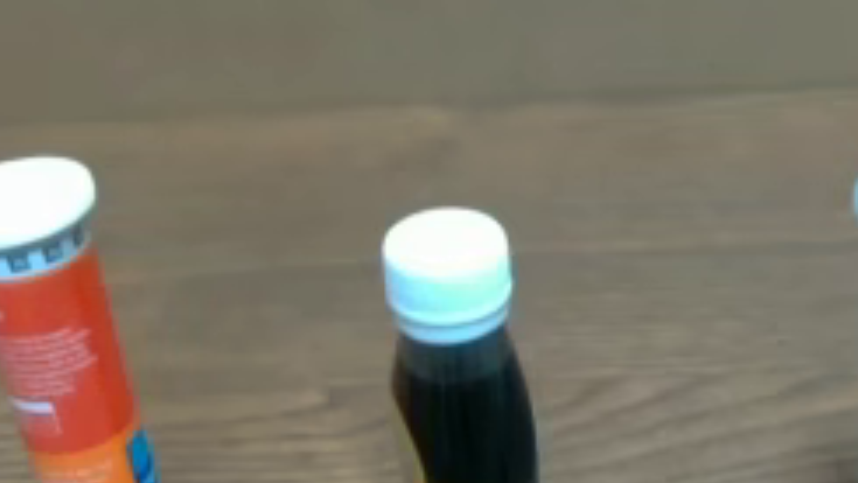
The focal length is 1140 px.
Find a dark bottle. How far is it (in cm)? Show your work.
Location: (457, 376)
Opposite edges: (401, 429), (529, 414)
Apparent span = sqrt((529 - 401)^2 + (429 - 414)^2) = 129 px
Real span ≈ 3.2 cm
Distance = focal length * real span / apparent span = 1140 * 3.2 / 129 = 28.3 cm
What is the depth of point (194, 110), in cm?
61.8
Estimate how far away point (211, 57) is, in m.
0.604
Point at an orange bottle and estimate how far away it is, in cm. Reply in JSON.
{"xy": [5, 218], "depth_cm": 23.8}
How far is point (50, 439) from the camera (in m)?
0.263
